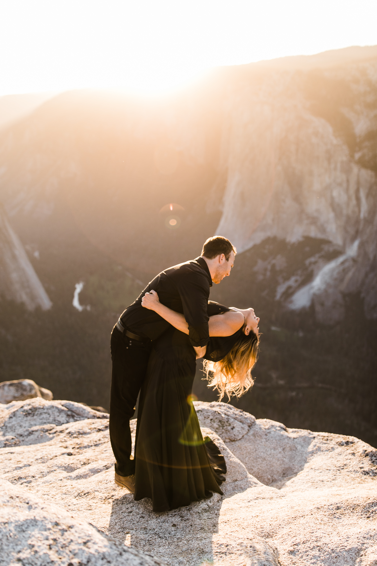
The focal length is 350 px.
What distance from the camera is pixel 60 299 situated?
18.6 m

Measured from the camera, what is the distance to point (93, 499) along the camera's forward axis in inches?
119

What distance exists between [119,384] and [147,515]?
1.01 meters

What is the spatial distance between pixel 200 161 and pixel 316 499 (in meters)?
34.9

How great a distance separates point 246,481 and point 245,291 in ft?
53.6

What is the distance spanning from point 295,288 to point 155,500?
1819cm

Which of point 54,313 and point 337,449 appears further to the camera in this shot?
point 54,313

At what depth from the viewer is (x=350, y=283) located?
1872 cm

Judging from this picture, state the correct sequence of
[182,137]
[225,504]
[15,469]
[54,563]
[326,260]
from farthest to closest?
[182,137], [326,260], [15,469], [225,504], [54,563]

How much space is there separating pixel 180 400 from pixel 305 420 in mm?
8500

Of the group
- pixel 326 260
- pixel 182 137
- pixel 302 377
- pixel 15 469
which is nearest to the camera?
pixel 15 469

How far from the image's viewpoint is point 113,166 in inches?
1622

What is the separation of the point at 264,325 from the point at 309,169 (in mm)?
11555

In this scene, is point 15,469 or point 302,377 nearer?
point 15,469

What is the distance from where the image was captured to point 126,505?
2893 mm

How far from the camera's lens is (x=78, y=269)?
2391 cm

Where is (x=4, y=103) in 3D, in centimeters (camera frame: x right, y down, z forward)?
(-3523, -3438, 6762)

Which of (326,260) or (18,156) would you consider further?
(18,156)

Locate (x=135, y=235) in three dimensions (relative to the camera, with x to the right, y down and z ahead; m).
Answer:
(-5.09, -4.58, 33.84)

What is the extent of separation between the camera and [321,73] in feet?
75.1

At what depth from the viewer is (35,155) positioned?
136ft

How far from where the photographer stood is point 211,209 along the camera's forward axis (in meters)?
32.7

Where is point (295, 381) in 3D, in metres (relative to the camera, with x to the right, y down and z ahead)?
(3.64, 3.37, 12.07)
